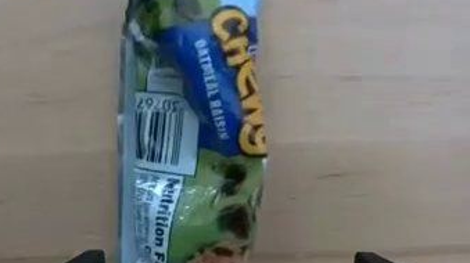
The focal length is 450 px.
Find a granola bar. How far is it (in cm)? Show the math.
Location: (192, 188)
Opposite edges: (119, 188), (262, 188)
Span in the image = 262 − 119 = 143 px
True span ≈ 3.6 cm
Distance = focal length × true span / span in the image = 450 × 3.6 / 143 = 11.3 cm
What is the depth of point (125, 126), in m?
0.11
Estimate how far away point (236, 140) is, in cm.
10.1
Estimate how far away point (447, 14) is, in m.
0.12
